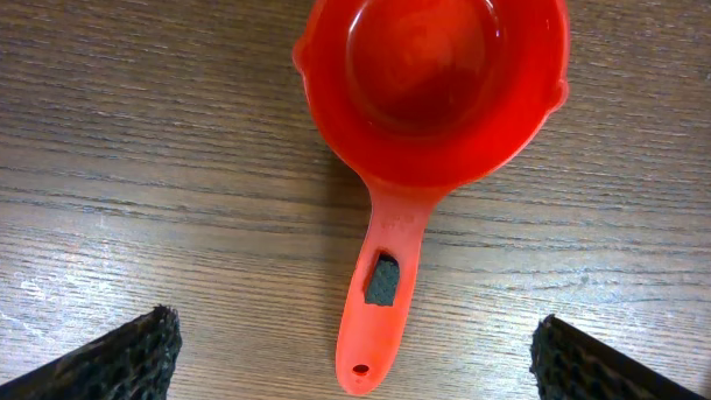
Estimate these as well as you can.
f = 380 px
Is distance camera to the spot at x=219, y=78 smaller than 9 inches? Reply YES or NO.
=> YES
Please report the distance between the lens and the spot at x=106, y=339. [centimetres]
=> That's 7.6 centimetres.
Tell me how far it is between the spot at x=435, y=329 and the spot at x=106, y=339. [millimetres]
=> My estimate is 106 millimetres.
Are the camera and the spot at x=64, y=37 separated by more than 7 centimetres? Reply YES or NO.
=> YES
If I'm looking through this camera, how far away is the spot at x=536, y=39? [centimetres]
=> Around 9.0 centimetres.
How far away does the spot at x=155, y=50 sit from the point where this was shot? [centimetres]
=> The camera is 11.1 centimetres from the spot at x=155, y=50.
